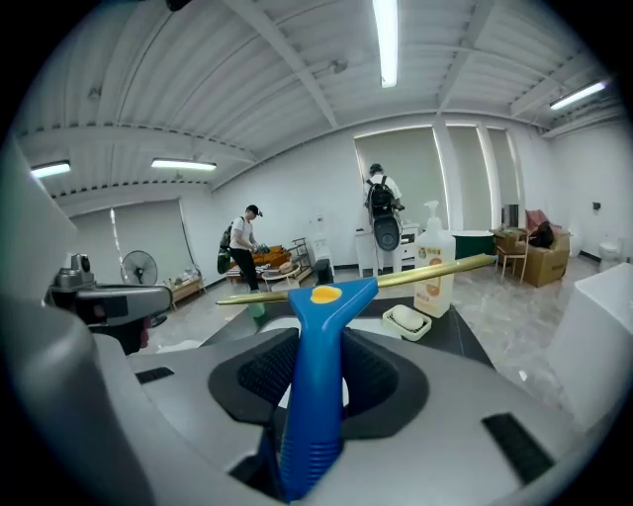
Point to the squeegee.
(319, 325)
